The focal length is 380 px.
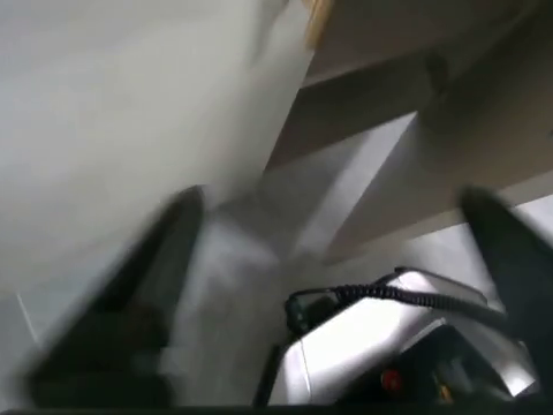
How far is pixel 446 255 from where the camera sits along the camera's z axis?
2.817 ft

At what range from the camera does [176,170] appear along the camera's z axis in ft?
1.36

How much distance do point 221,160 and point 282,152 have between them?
26.6 cm

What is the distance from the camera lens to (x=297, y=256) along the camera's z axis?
78.5 centimetres

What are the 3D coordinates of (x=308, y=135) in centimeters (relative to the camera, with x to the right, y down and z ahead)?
(6.2, -13.9, 72.3)

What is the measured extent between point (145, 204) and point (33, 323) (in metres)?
0.37

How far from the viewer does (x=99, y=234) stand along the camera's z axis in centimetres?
50.7

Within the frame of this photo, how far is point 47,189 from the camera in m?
0.32

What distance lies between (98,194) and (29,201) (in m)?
0.06

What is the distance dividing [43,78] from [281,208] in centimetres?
61.9

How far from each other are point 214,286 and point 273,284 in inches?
4.58

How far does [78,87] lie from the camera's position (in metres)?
0.22

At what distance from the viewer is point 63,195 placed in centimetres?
34.1

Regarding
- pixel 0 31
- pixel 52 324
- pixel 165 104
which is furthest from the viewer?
pixel 52 324

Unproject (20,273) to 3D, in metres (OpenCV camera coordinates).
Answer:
(-0.333, 0.087, 0.510)

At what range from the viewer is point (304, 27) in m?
0.27

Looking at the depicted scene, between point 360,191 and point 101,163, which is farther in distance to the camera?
point 360,191

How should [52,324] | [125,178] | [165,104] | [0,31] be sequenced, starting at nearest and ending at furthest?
[0,31]
[165,104]
[125,178]
[52,324]

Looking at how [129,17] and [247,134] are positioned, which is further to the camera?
[247,134]

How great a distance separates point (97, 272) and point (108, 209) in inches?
12.87

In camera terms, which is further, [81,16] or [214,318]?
[214,318]

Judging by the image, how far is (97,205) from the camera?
0.40 metres

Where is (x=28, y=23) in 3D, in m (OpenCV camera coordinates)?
(-0.104, -0.077, 0.165)
